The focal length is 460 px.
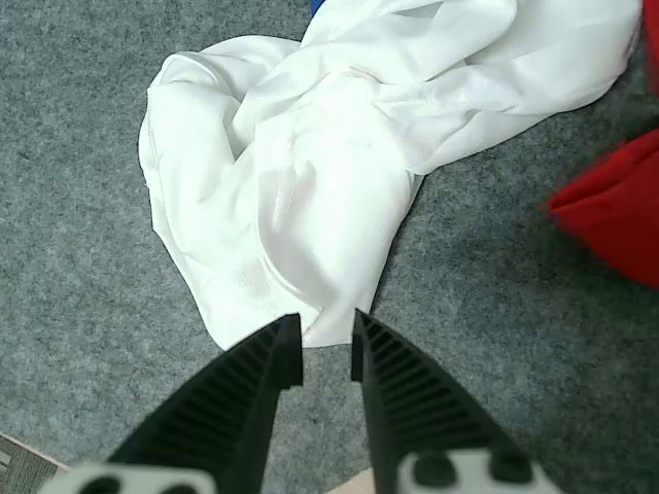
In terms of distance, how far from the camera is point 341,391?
9.55 inches

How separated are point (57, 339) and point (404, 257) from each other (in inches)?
8.11

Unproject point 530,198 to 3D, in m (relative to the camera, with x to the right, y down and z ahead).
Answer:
(0.100, -0.025, 0.230)

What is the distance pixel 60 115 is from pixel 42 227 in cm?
6.7

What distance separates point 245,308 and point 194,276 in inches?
1.65

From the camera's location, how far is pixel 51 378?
0.27 metres

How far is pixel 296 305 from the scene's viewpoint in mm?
200

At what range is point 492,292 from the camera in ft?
0.76

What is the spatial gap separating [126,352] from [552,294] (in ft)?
0.75

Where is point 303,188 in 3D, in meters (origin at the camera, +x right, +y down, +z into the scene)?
(-0.011, -0.028, 0.214)

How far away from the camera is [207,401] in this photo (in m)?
0.09

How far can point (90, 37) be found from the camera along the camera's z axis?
275mm

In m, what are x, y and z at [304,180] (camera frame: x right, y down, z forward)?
(-0.011, -0.031, 0.214)

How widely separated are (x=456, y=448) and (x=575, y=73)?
18.3cm

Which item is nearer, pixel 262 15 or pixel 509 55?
pixel 509 55

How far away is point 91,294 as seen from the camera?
270 mm

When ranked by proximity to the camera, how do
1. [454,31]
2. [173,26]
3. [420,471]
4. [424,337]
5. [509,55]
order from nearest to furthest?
1. [420,471]
2. [454,31]
3. [509,55]
4. [424,337]
5. [173,26]

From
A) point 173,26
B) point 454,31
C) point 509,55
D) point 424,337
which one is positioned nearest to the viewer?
point 454,31

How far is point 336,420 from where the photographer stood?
0.24 meters

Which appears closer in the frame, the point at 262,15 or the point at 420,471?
the point at 420,471

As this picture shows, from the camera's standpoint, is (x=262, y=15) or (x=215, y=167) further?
(x=262, y=15)

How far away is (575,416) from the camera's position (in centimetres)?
22.3

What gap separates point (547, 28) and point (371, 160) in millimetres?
98
